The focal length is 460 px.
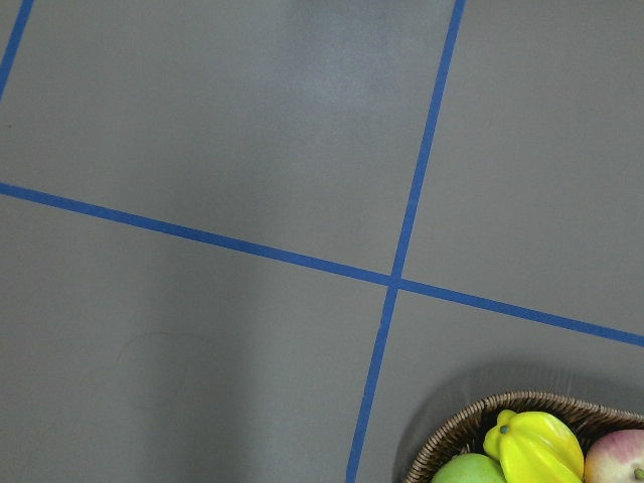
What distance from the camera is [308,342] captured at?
0.429 m

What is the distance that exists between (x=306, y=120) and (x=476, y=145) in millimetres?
168

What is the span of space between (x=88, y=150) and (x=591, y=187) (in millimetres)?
484

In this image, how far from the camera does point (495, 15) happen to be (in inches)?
18.30

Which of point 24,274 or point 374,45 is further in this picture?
point 374,45

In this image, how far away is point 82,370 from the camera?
41.2 cm

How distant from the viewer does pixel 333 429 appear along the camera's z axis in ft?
1.393

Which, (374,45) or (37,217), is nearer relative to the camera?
(37,217)

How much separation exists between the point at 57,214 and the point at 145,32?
0.189 m

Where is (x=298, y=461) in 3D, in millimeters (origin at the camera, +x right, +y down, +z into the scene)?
(-22, 201, 420)

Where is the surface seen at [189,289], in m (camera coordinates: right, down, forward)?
(-0.121, 0.045, 0.424)

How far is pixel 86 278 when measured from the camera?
0.418 meters

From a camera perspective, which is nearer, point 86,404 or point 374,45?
point 86,404

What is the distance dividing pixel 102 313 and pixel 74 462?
5.17 inches

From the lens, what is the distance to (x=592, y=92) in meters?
0.466

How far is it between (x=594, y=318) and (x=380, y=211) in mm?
233

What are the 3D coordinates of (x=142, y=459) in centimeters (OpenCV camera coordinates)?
(-15.9, 19.5, 41.0)

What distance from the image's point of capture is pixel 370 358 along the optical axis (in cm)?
43.2

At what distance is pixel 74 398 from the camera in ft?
1.345

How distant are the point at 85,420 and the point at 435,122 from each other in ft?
1.389

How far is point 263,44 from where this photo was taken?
1.463 ft
